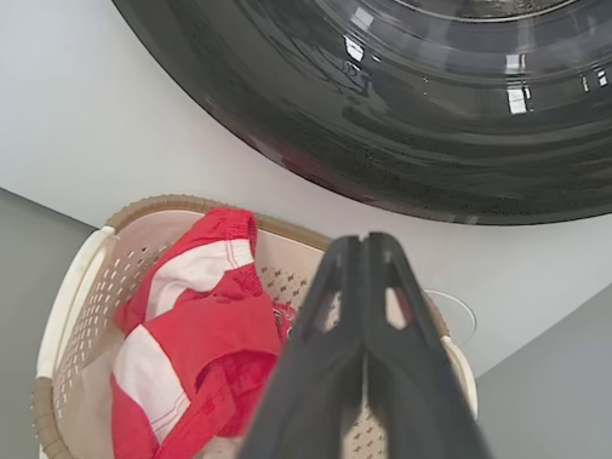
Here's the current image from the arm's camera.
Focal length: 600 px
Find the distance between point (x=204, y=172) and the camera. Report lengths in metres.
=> 0.469 m
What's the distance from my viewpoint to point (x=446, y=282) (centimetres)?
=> 52.0 cm
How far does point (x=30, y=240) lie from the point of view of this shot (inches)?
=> 21.0 in
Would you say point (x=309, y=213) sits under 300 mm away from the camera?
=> no
